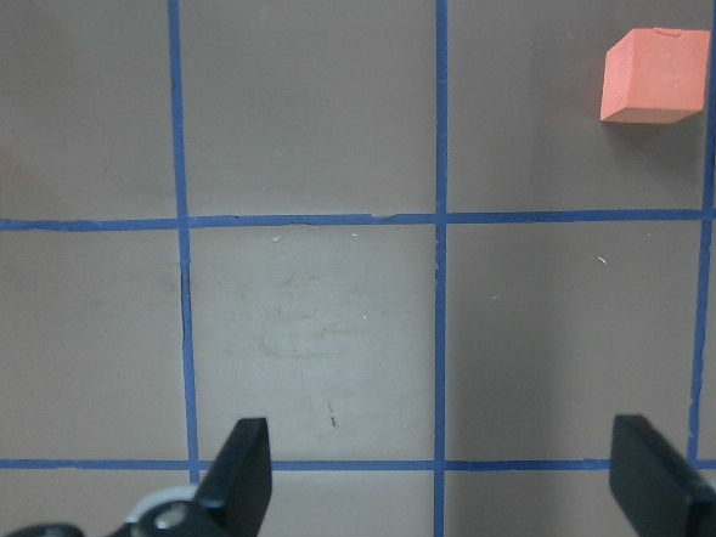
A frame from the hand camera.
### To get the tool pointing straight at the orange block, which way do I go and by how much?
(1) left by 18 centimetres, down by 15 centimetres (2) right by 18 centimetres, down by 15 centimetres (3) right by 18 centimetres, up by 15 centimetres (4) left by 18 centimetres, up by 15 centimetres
(3) right by 18 centimetres, up by 15 centimetres

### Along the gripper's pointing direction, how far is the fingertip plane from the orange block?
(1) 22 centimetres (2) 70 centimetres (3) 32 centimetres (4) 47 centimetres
(3) 32 centimetres

